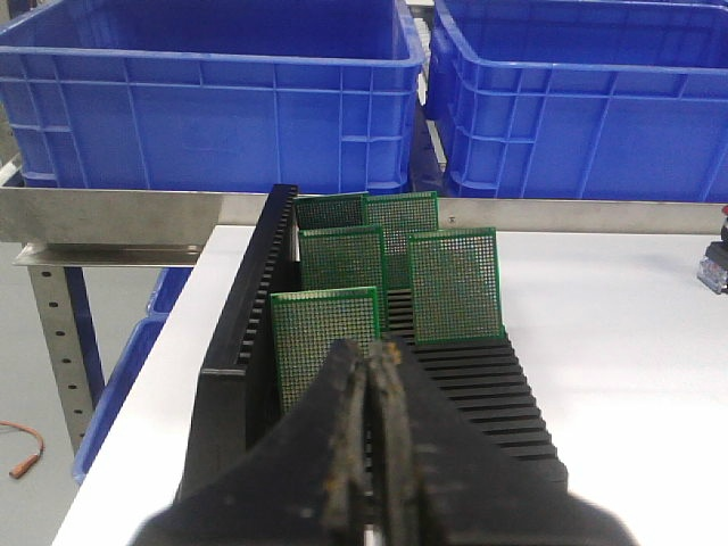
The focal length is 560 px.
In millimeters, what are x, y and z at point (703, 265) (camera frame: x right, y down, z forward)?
(315, 15, 526)

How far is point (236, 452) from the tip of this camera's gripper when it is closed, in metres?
0.173

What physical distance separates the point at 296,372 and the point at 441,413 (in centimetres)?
24.7

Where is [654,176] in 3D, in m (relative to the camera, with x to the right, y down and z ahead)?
(0.308, -0.078, 0.602)

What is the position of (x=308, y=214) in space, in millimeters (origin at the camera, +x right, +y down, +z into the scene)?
(-44, -28, 438)

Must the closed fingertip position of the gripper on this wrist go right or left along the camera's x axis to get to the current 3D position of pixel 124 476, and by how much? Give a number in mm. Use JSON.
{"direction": "left", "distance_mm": 133}

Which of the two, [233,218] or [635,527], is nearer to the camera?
[635,527]

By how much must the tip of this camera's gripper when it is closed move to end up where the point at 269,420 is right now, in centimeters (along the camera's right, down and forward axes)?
(-5.2, 6.1, 19.4)

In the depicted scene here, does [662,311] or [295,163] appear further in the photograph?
[295,163]

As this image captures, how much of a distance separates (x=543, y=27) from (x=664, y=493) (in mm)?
643

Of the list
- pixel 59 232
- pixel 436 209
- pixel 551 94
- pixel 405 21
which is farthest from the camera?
pixel 405 21

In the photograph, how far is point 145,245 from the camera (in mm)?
611

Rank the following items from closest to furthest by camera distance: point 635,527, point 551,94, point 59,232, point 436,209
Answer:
point 635,527 < point 436,209 < point 551,94 < point 59,232

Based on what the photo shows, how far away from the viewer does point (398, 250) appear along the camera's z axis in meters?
0.438

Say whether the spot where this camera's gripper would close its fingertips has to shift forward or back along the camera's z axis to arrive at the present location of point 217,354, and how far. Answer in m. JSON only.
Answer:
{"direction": "forward", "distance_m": 0.147}

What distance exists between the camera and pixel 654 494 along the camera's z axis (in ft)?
1.024

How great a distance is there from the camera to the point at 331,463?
67 millimetres

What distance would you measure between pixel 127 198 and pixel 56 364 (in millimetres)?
373

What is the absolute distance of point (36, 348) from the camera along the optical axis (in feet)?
4.766

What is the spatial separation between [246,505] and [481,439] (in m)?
0.035

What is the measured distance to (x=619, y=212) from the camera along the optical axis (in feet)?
2.011

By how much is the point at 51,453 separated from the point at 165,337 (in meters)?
0.951

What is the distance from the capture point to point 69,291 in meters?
0.754

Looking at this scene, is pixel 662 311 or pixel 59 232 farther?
pixel 59 232

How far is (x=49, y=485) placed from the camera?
109.1cm

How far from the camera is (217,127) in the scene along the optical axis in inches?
21.67

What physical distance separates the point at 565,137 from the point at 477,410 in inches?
13.94
